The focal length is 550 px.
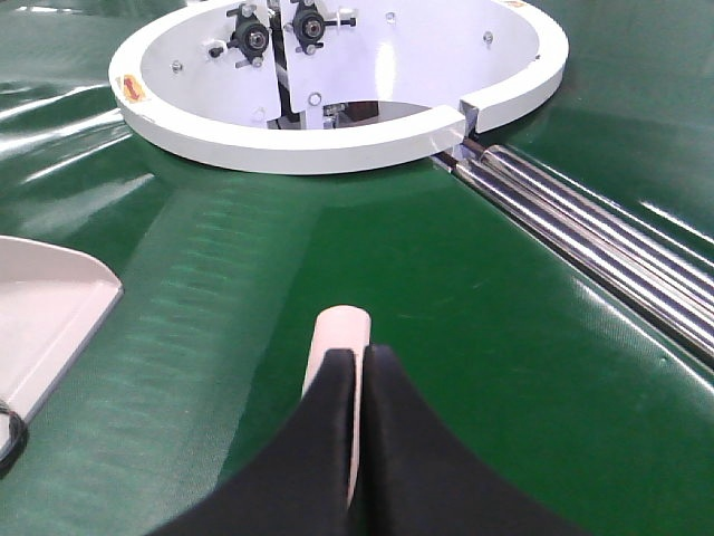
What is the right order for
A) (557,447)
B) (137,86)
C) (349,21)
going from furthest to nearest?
(349,21) → (137,86) → (557,447)

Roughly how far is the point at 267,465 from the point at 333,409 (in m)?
0.020

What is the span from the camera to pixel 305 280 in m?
0.477

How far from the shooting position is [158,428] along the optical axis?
375 millimetres

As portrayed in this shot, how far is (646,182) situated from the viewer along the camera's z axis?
582 mm

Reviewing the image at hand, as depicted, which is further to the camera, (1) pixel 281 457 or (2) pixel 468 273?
(2) pixel 468 273

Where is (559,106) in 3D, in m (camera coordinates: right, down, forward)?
(0.263, -0.185, 0.718)

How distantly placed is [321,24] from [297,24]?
4.6 centimetres

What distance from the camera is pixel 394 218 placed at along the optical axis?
1.767 feet

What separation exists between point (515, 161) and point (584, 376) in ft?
0.964

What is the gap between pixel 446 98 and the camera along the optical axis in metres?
1.064

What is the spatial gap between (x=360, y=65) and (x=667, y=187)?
2.217 feet

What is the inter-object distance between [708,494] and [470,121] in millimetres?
436

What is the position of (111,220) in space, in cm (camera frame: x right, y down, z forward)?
(-24.1, -2.9, 54.8)

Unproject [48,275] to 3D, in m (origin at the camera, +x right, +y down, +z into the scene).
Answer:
(-0.262, 0.022, 0.475)

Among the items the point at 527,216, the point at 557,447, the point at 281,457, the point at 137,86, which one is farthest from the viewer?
the point at 137,86

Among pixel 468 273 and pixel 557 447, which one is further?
pixel 468 273

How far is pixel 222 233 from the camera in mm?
528

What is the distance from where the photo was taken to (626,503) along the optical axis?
327 millimetres

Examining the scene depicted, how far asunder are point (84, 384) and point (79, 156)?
336 millimetres

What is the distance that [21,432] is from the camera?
372mm

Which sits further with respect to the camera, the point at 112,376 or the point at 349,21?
the point at 349,21

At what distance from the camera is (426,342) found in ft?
1.386
